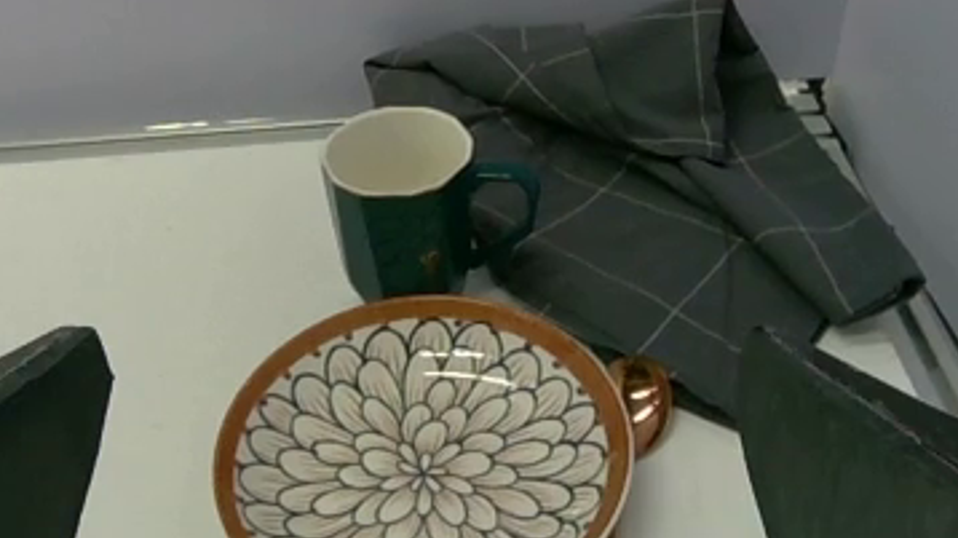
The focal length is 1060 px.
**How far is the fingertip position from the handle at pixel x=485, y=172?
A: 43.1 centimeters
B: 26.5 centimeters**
A

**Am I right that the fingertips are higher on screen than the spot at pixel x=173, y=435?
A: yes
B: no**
A

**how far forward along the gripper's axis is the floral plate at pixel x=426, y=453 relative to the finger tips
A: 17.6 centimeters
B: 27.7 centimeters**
A

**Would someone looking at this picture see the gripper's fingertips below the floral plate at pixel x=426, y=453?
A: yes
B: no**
B

